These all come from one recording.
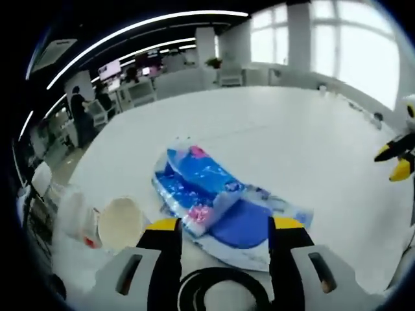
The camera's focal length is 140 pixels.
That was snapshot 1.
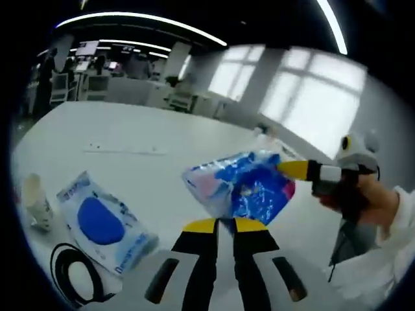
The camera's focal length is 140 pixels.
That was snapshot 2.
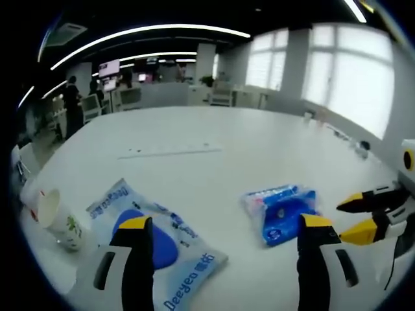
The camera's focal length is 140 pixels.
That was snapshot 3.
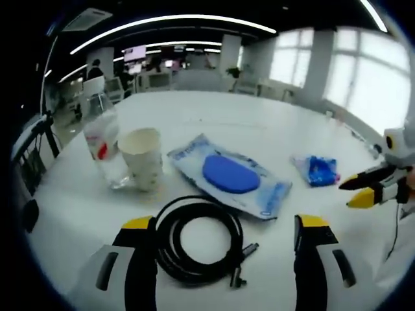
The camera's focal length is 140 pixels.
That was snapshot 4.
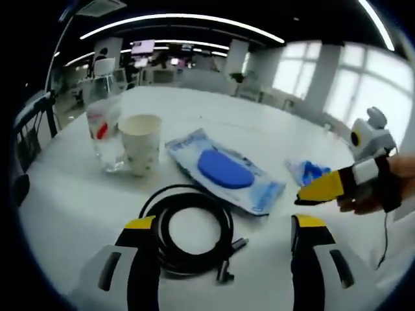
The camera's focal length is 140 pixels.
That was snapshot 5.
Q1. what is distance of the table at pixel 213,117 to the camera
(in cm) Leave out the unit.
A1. 48.4

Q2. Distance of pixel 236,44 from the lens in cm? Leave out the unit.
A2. 402.5

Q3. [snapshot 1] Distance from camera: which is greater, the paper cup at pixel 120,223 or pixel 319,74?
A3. pixel 319,74

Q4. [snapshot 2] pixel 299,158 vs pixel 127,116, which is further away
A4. pixel 299,158

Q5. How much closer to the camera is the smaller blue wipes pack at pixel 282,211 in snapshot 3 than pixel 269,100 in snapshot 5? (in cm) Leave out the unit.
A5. 276.8

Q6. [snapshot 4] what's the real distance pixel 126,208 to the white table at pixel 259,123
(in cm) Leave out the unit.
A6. 48.4

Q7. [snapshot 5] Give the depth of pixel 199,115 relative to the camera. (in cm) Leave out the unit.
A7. 46.3

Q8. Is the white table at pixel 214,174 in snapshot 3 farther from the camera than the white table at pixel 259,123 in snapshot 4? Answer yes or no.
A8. no

